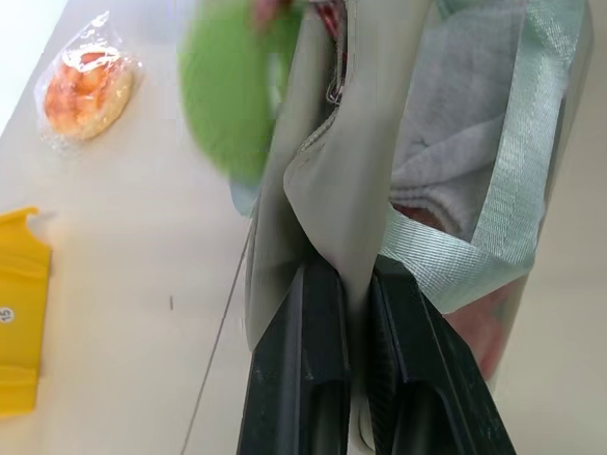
From where the camera sits, does the point at (311,20) lie nearer than the point at (49,211)? yes
What's the distance from my viewpoint to the point at (345,135), in millimeters? 77 millimeters
From the viewpoint of this shot, is the point at (213,416) under 170 millimeters away? no
